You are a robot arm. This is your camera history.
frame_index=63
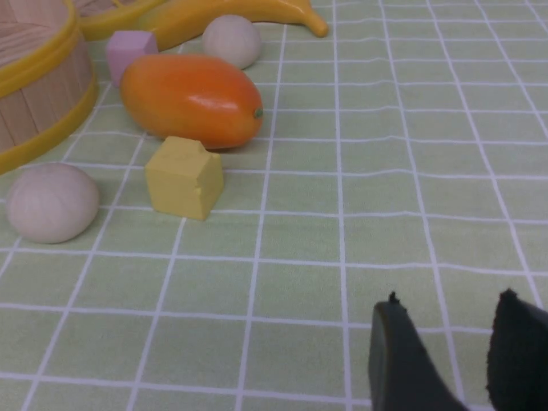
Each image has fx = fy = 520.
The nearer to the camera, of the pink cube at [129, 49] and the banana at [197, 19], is the pink cube.
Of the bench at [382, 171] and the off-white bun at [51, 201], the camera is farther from the bench.
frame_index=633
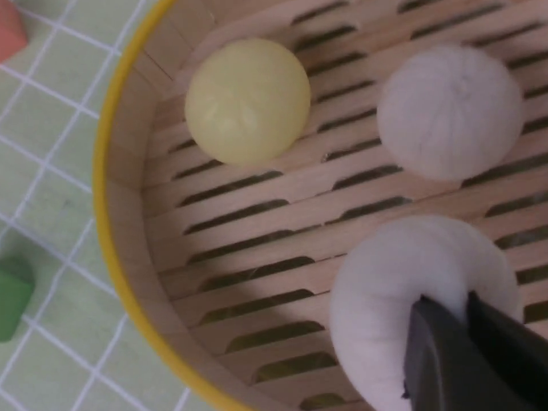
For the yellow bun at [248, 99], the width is 0.06 m.
